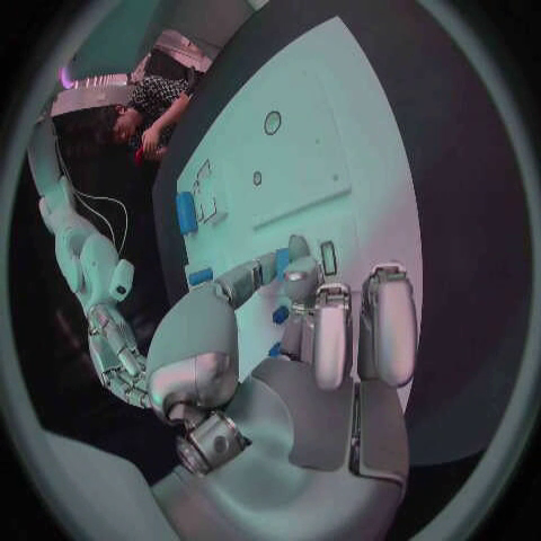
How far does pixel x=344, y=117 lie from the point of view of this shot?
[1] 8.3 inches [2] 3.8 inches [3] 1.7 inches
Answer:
[2]
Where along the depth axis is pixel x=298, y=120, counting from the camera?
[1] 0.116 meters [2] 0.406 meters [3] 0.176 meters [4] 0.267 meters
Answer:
[1]
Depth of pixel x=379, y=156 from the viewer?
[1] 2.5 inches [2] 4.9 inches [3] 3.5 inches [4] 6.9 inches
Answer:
[3]
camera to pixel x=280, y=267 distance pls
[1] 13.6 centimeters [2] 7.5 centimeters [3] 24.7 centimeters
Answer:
[1]
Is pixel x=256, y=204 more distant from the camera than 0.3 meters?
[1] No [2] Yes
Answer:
[1]
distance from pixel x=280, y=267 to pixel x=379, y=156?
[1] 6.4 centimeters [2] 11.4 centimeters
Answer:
[2]
